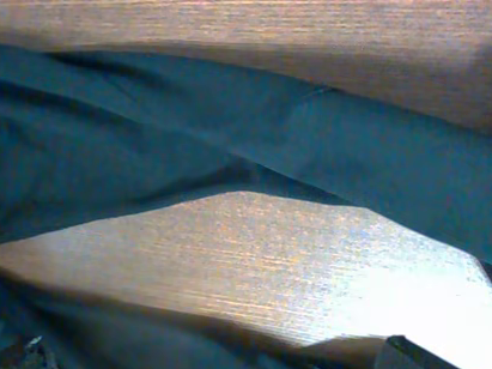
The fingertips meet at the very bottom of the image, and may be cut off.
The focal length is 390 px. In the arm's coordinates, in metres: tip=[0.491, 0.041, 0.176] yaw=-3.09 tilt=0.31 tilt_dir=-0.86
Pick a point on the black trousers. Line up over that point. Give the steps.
Black trousers: pixel (193, 144)
Where the gripper would land: (265, 218)
Gap right in the image ≈ -0.051 m
Gap up in the image ≈ 0.051 m
Image right, in the arm's axes = (cos(yaw), sin(yaw)) = (cos(-3.09), sin(-3.09)) = (-0.999, -0.052)
Image up, in the arm's axes = (-sin(yaw), cos(yaw)) = (0.052, -0.999)
Move = gap right × image right + gap up × image up = -0.051 × (-0.999, -0.052) + 0.051 × (0.052, -0.999) = (0.054, -0.048) m
Goal = tip + move = (0.491, 0.041) + (0.054, -0.048) = (0.545, -0.007) m
Distance to move = √(0.054² + (-0.048)²) = 0.072 m
Already lined up (within 0.02 m)? 0.072 ≥ 0.02, so no
